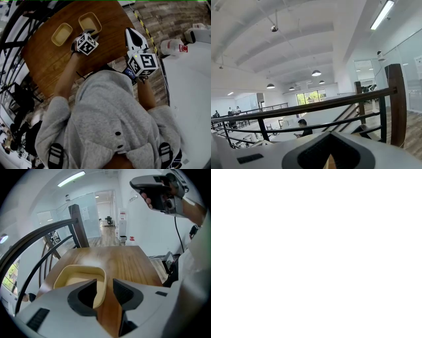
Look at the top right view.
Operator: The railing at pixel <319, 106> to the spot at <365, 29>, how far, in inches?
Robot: About 68.5 in, straight-line.
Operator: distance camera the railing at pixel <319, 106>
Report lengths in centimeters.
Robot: Somewhere near 68.7 cm.
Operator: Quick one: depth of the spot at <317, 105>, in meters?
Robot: 0.693 m or so.
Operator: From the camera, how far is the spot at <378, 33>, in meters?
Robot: The depth is 2.459 m.
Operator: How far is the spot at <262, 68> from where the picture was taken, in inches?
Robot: 206.0 in or so.
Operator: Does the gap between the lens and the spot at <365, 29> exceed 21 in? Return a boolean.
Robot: true
